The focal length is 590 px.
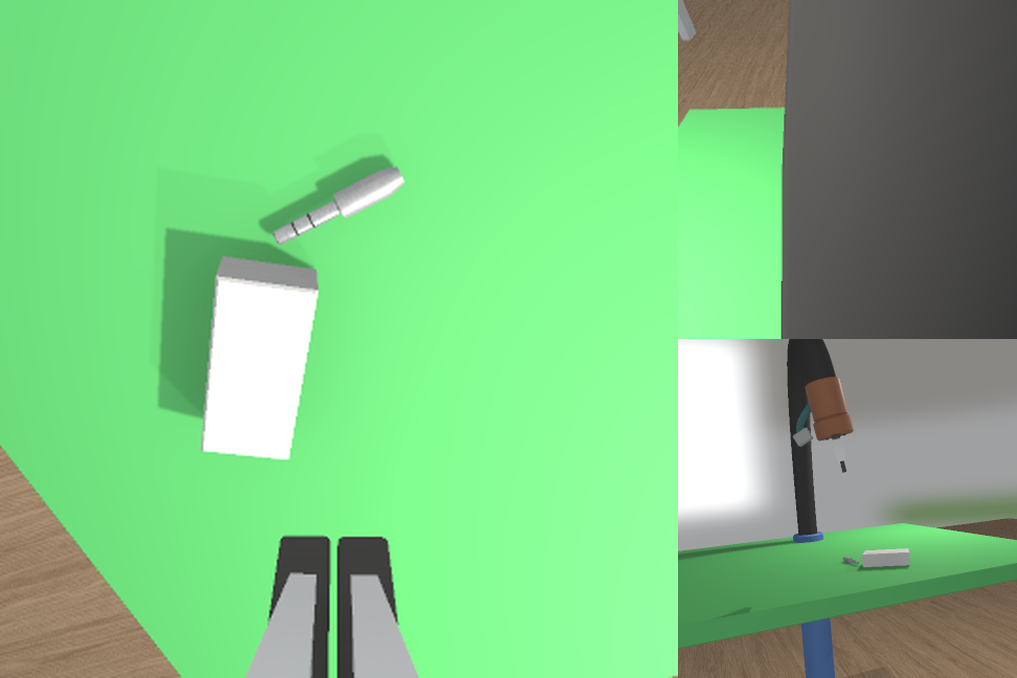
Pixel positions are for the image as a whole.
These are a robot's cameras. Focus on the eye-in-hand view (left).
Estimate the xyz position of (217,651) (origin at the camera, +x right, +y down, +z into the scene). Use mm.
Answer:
(-79, 202, 380)

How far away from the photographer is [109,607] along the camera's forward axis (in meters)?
1.315

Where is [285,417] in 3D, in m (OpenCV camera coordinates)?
(-0.025, 0.035, 0.267)

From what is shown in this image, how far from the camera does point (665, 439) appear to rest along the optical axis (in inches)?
12.59

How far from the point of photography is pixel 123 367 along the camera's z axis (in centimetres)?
27.8

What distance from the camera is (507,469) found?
0.323m

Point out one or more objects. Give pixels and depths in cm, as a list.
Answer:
- block (257,357): 25.1 cm
- plug (345,202): 23.7 cm

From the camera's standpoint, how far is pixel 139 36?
0.703 ft

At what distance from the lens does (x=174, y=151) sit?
0.234 m

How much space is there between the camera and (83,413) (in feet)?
0.948

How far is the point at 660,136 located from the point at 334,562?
0.273m

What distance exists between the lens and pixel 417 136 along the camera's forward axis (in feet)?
0.779
